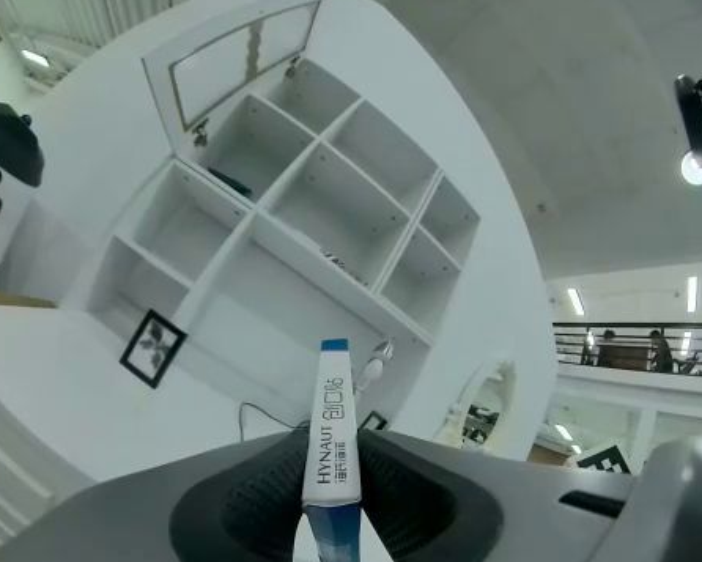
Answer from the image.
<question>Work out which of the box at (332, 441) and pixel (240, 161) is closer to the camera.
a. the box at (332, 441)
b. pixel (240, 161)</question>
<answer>a</answer>
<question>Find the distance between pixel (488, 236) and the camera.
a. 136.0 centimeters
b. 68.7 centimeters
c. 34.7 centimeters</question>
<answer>a</answer>
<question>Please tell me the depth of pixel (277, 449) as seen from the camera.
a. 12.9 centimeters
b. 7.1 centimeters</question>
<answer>b</answer>
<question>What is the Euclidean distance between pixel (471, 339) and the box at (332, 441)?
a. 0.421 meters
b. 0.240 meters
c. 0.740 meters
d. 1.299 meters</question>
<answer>d</answer>
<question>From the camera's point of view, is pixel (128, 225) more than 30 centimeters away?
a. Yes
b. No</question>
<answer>a</answer>
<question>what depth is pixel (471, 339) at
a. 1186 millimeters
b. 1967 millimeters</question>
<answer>a</answer>
